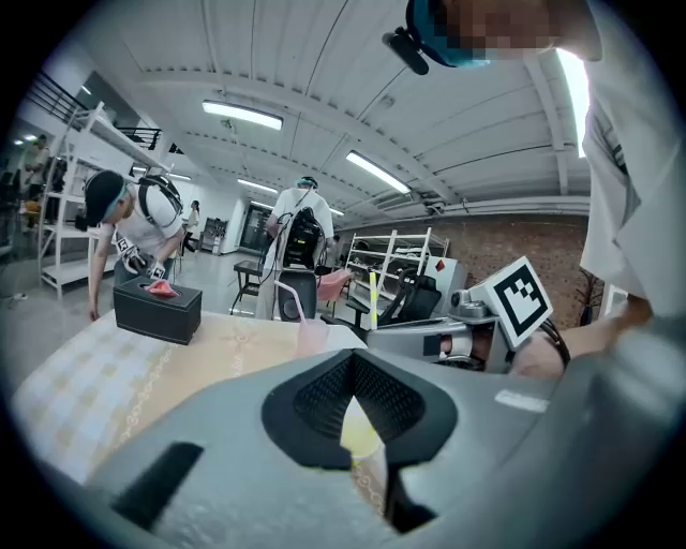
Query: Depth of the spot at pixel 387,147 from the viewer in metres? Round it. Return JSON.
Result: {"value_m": 2.0}
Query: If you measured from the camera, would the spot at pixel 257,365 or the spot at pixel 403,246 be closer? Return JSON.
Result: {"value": "spot at pixel 257,365"}
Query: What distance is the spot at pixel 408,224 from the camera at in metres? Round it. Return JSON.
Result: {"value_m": 4.1}
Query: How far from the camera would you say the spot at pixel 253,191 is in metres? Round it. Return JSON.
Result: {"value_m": 4.6}
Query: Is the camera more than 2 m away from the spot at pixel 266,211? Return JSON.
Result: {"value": true}
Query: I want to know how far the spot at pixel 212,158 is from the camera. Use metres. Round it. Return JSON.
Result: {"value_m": 3.2}
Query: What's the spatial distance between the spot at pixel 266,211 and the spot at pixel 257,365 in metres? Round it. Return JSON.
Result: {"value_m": 5.8}
